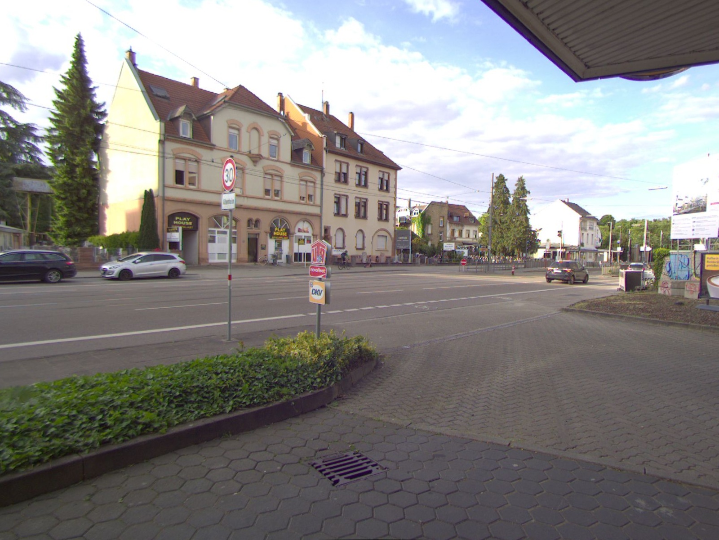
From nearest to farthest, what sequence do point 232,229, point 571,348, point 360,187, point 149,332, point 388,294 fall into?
point 571,348 → point 149,332 → point 388,294 → point 232,229 → point 360,187

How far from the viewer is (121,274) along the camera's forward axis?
80.9 ft

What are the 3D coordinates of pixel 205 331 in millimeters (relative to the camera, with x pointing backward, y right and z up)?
(-9639, -3297, -1269)

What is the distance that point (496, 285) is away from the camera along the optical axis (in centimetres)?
2278

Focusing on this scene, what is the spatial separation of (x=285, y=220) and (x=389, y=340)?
34491mm

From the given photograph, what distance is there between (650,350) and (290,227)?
3713 centimetres

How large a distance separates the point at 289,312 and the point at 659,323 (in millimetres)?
9254

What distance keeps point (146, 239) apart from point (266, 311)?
23600 mm

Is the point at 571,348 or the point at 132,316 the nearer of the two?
the point at 571,348

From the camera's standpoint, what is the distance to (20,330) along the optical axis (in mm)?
9169

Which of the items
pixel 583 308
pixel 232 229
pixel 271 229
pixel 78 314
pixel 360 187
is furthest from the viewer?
pixel 360 187

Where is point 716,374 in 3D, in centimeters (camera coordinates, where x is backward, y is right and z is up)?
(-577, 481, -135)

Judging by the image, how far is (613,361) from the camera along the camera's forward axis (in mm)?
6640

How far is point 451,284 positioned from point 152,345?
57.4 feet

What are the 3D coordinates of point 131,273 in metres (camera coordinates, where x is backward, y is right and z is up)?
(-24.82, -12.47, -0.17)

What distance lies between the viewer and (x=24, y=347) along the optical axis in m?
7.90

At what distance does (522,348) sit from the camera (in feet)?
25.6

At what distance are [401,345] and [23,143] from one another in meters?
84.6

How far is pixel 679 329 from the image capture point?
30.3ft

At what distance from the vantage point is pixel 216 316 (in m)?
11.4

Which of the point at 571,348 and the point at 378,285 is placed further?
the point at 378,285

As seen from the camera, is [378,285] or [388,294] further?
[378,285]

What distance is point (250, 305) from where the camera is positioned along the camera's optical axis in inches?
525
